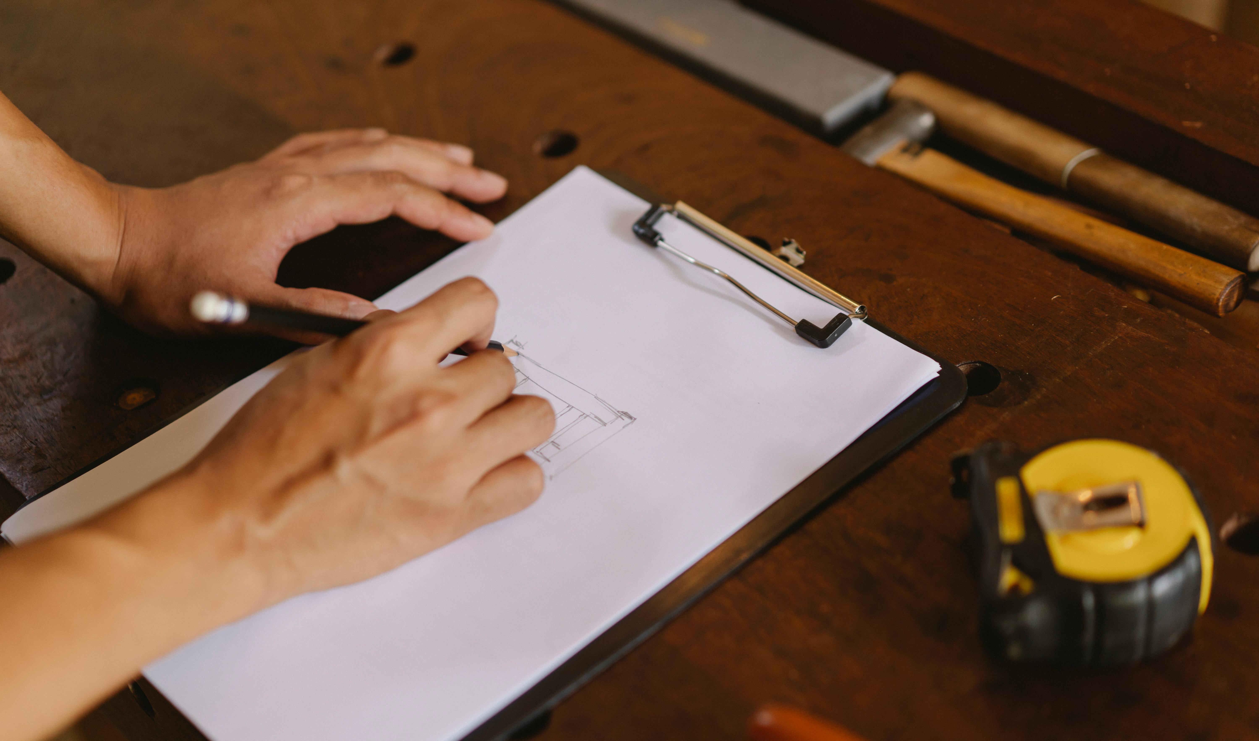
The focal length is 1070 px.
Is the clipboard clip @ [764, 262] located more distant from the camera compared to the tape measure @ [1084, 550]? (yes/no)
Yes.

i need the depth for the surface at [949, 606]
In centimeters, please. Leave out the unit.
34.1

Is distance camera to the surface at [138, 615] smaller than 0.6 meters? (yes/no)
Yes.

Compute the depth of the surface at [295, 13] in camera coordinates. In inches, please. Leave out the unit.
24.2

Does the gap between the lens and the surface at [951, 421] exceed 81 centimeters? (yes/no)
No.

